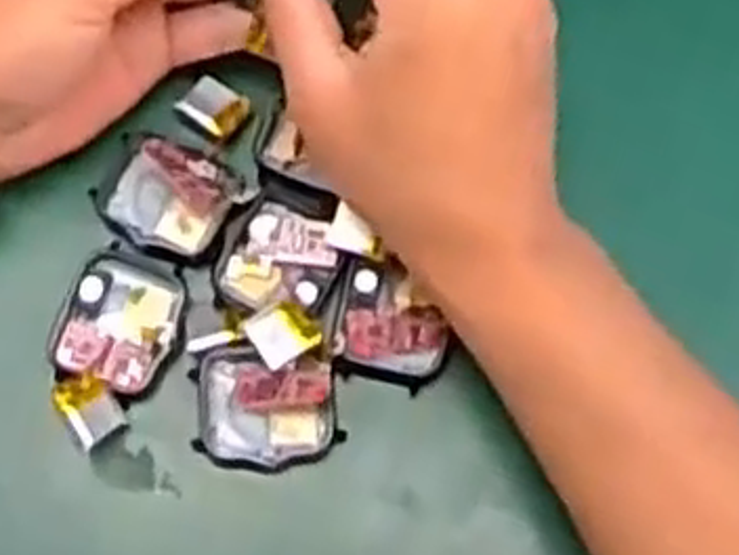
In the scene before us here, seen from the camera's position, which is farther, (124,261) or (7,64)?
(124,261)

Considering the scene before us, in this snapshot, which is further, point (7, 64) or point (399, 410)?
point (399, 410)

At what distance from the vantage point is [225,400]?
471 millimetres

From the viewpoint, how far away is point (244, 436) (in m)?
0.469

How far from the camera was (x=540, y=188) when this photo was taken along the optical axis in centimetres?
42.9

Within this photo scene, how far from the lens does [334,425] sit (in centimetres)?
47.2

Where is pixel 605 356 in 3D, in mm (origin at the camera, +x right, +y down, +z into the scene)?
(67, 22, 422)

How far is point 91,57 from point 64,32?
0.018 meters

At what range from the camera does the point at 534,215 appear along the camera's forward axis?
0.426 meters

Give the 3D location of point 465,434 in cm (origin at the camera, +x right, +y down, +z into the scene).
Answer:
(3.1, 5.1, 47.8)

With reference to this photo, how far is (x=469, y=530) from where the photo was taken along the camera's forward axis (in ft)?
1.534

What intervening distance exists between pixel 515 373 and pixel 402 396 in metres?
0.059

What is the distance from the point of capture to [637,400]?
42.0 centimetres

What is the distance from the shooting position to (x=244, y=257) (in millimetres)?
480

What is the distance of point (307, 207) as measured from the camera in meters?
0.487

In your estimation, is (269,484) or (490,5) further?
(269,484)

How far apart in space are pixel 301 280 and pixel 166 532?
0.301 feet

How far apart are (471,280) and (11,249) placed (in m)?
0.155

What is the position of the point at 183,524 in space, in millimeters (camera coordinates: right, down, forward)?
(-59, 78, 464)

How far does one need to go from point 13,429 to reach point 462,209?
0.163 m

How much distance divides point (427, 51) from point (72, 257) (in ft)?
0.476
